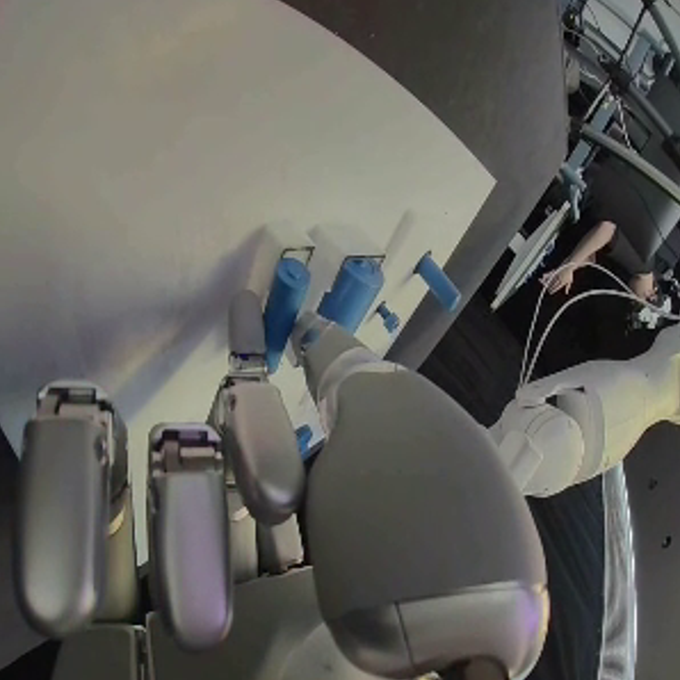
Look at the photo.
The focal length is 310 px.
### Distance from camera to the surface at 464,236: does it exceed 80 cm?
no

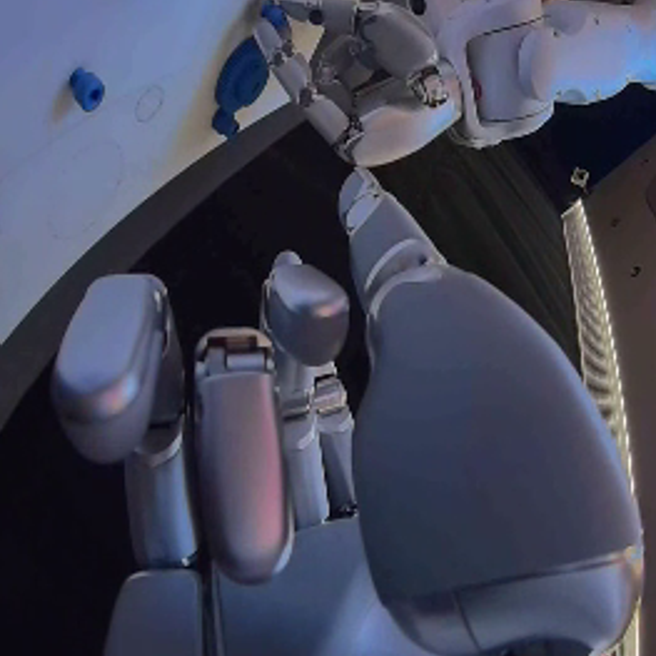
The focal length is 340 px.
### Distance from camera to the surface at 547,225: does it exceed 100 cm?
yes

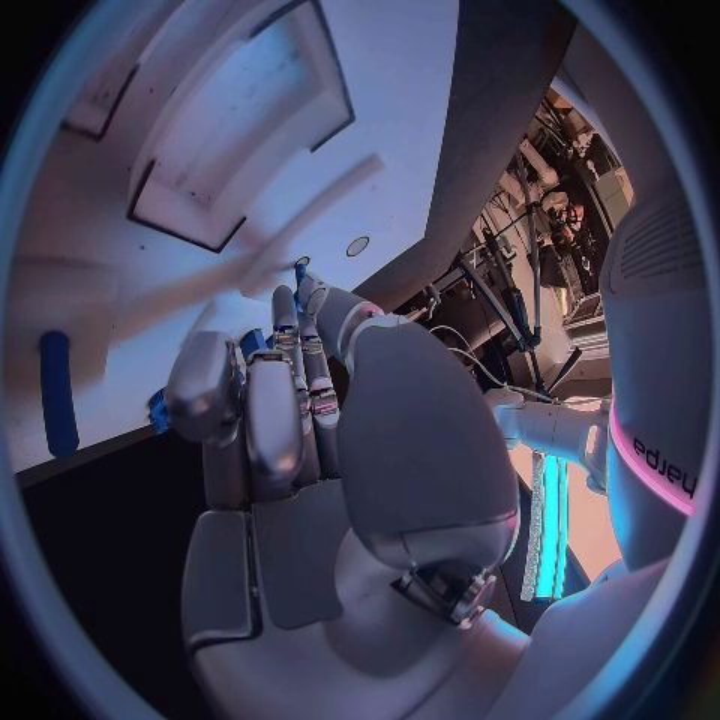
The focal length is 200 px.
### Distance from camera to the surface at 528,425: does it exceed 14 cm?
yes

